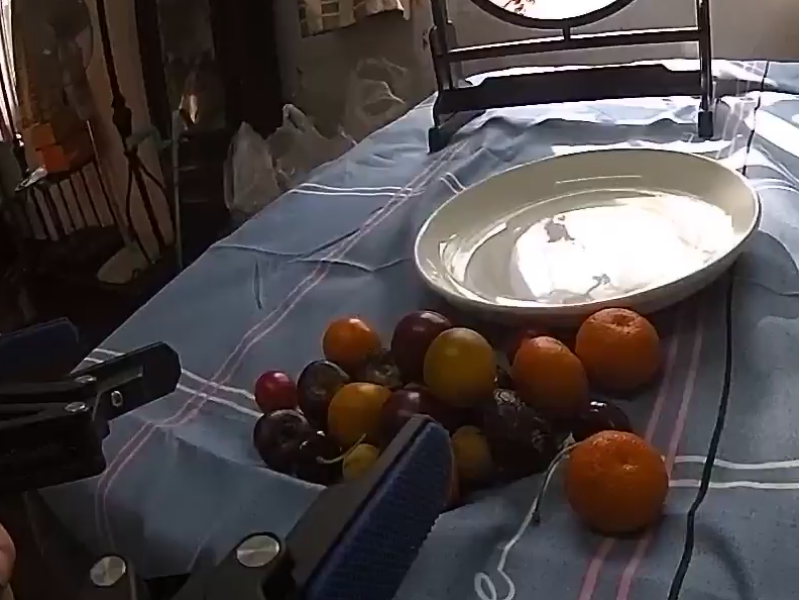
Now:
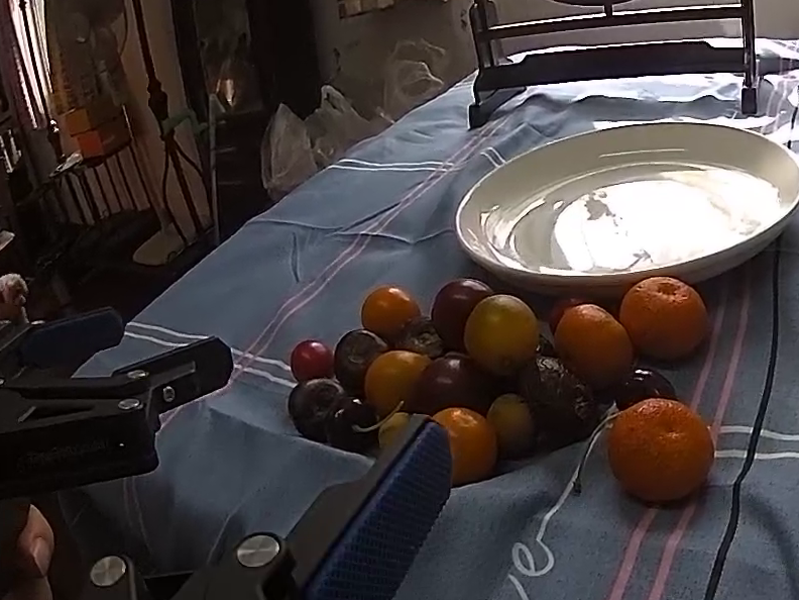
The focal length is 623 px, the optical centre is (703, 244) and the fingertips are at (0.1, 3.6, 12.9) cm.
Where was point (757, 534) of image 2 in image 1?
[711, 563]
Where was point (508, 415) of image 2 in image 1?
[468, 447]
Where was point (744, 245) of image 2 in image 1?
[698, 274]
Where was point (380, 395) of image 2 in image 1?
[343, 427]
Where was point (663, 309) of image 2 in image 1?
[617, 341]
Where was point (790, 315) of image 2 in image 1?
[743, 344]
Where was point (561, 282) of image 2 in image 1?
[518, 313]
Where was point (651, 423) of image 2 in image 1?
[606, 455]
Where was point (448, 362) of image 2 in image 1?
[408, 394]
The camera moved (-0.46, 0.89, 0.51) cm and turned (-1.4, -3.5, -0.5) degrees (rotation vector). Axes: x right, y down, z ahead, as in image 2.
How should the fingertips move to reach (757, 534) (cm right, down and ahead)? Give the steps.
Match in image 1: (711, 563)
Lens distortion: too large to triangulate
Depth ≈ 22.0 cm
Right of the camera ≈ 2.0 cm
Down from the camera ≈ 11.1 cm
Offset = (right, down, depth) − fingertips = (2.0, 11.1, 22.0) − (0.1, 3.6, 12.9) = (1.9, 7.5, 9.1) cm
Would the fingertips close on that exact spot? no
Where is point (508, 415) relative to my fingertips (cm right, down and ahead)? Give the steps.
Match in image 1: (468, 447)
Lens distortion: too large to triangulate
Depth ≈ 27.0 cm
Right of the camera ≈ -9.0 cm
Down from the camera ≈ 7.9 cm
Offset = (right, down, depth) − fingertips = (-9.0, 7.9, 27.0) − (0.1, 3.6, 12.9) = (-9.1, 4.3, 14.1) cm
Would the fingertips close on that exact spot? no
